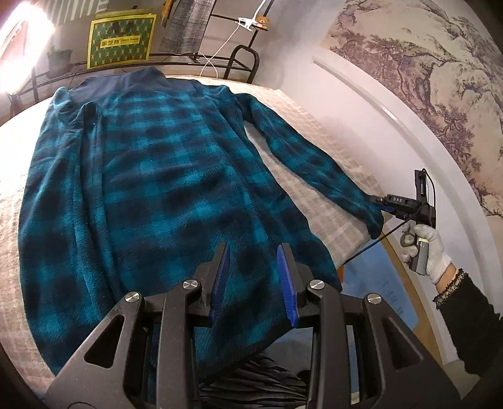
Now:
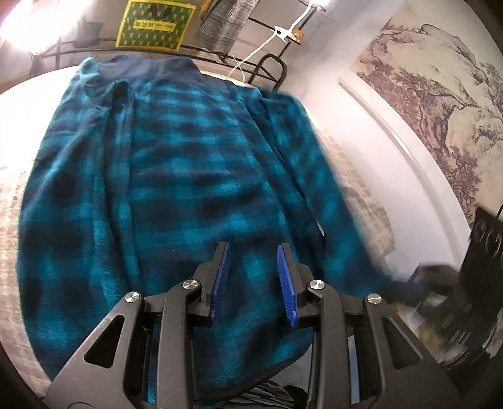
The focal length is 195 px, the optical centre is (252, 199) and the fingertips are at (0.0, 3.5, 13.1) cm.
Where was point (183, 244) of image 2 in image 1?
[152, 235]
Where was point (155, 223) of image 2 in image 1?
[127, 220]
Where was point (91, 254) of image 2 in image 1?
[75, 254]
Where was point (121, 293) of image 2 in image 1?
[98, 282]
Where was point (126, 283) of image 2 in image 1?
[102, 274]
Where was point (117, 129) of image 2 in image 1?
[90, 146]
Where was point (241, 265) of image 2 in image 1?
[210, 248]
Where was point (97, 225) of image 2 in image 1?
[77, 229]
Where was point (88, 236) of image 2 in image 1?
[71, 240]
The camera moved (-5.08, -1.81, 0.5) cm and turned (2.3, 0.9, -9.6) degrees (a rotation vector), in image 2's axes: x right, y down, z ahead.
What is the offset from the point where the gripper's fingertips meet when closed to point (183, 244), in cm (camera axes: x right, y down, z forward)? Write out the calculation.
In image 1: (152, 235)
Lens distortion: too large to triangulate
Estimated depth ≈ 18.7 cm
Right of the camera ≈ -7.1 cm
Down from the camera ≈ 4.6 cm
Offset = (right, down, depth) − fingertips = (-7.1, 4.6, 18.7) − (0.0, 3.5, 13.1) = (-7.1, 1.1, 5.6) cm
Between the fingers? no
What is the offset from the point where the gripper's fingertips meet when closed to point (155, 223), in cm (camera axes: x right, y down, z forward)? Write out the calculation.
In image 1: (127, 220)
Lens distortion: too large to triangulate
Estimated depth ≈ 18.5 cm
Right of the camera ≈ -10.1 cm
Down from the camera ≈ 2.4 cm
Offset = (right, down, depth) − fingertips = (-10.1, 2.4, 18.5) − (0.0, 3.5, 13.1) = (-10.1, -1.1, 5.4) cm
Between the fingers? no
